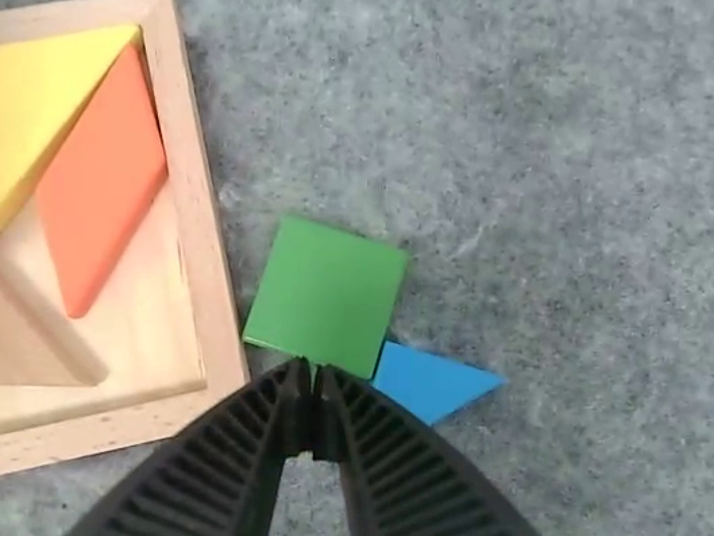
the depth at the bare wooden triangle @ x=15, y=324? Give it in meters. Format: JSON
Answer:
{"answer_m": 0.161}
At what distance from the camera does the small blue triangle @ x=433, y=381 appear? Give it in meters. Format: JSON
Answer:
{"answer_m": 0.159}
What's the camera depth reading for the green square @ x=325, y=297? Give it in meters. Format: JSON
Answer:
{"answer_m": 0.161}
Point x=358, y=192 is less than 0.1 m from camera, true? Format: JSON
Answer:
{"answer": false}
depth of point x=409, y=95
Give it in meters. Format: JSON
Answer:
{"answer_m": 0.181}
Camera-to-point x=485, y=185 range? Give it in meters. Format: JSON
Answer:
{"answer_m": 0.178}
